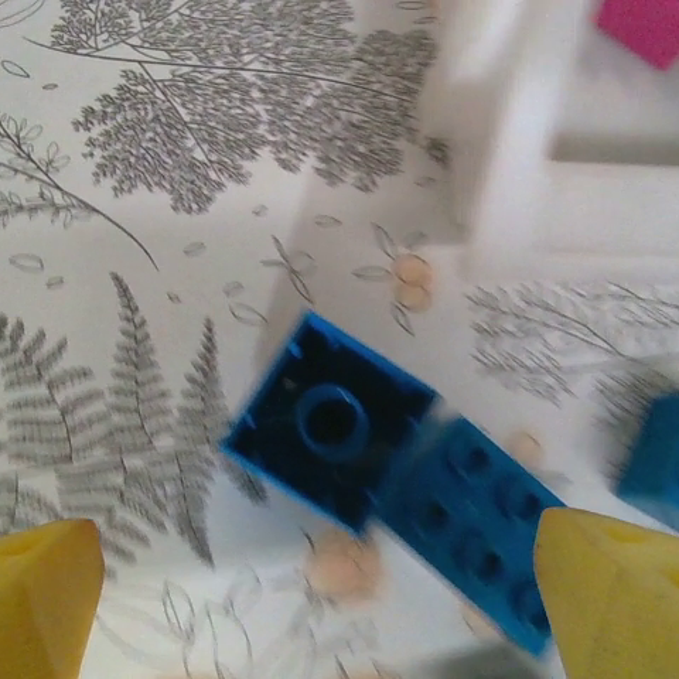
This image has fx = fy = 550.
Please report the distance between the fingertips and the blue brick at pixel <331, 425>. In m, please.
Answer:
0.023
